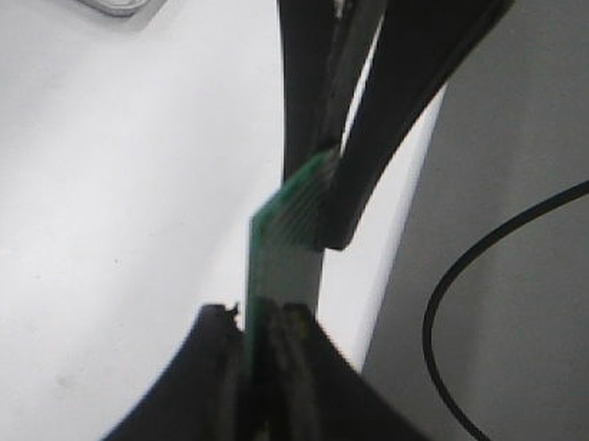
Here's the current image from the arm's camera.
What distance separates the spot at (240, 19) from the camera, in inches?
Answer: 17.0 inches
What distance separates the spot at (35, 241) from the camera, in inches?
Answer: 12.1 inches
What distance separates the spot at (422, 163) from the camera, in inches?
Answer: 16.4 inches
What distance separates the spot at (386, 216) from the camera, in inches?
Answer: 15.0 inches
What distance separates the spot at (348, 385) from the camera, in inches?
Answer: 3.4 inches
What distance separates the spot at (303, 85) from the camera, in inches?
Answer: 6.2 inches
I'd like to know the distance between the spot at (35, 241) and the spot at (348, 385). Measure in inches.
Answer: 9.9 inches
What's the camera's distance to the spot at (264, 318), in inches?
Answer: 4.2 inches
